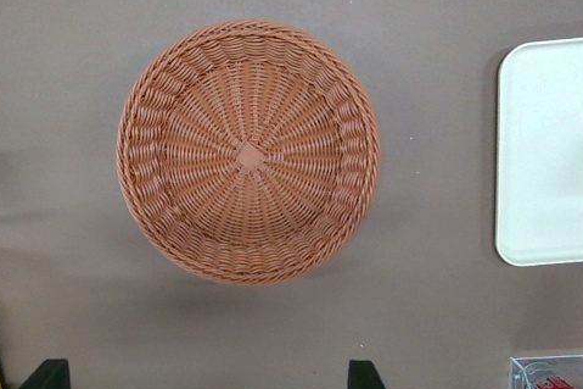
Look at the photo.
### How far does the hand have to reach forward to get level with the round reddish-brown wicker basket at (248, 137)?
Roughly 42.4 cm ahead of the tips.

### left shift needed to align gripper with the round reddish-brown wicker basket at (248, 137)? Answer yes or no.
No.

